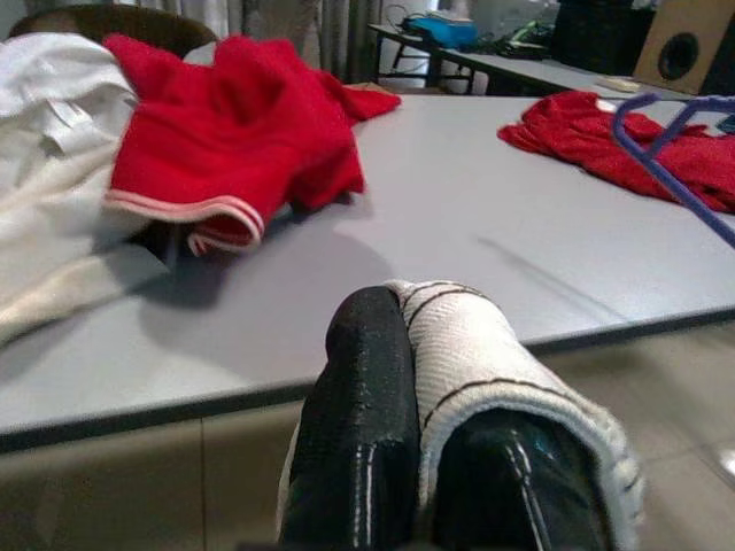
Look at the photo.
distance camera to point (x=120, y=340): 0.239m
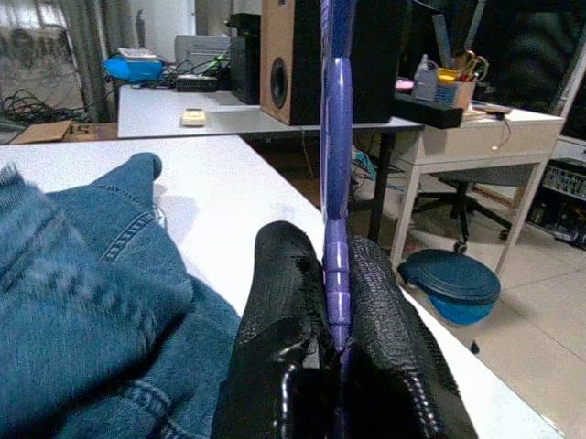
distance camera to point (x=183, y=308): 0.199m
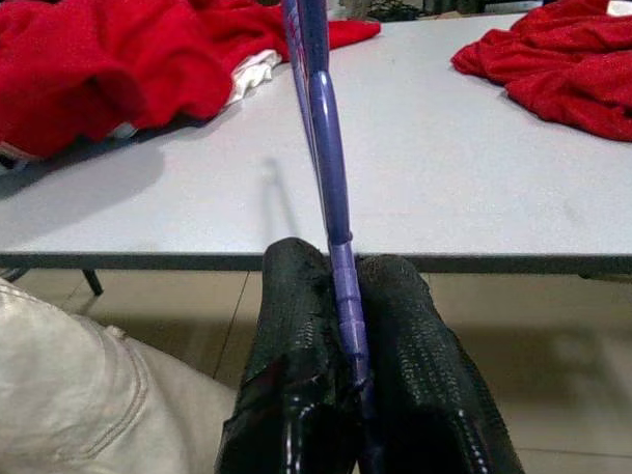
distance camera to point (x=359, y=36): 0.629m
